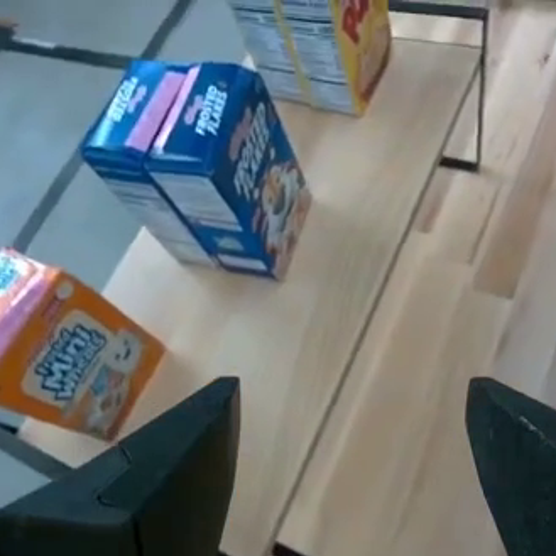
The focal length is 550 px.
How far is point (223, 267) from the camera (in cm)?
38.4
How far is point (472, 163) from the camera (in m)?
0.550
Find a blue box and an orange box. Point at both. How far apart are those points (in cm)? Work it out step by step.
Blue box: at (205, 161), depth ≈ 27.0 cm
Orange box: at (44, 345), depth ≈ 27.3 cm
Offset across the image ≈ 12.2 cm
Depth offset = 27.3 - 27.0 = 0.3 cm
Distance = sqrt(offset across the image^2 + depth offset^2) = sqrt(12.2^2 + 0.3^2) = 12.2 cm
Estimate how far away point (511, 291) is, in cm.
48.7
